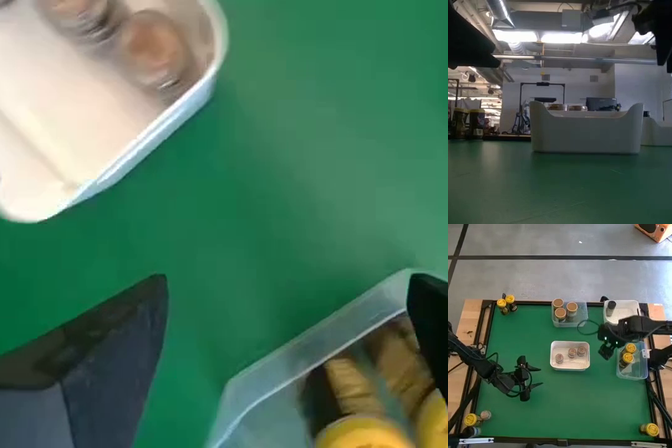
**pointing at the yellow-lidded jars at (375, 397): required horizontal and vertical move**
Right: 48 millimeters / down: 92 millimeters

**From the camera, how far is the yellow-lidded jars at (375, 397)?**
196 millimeters

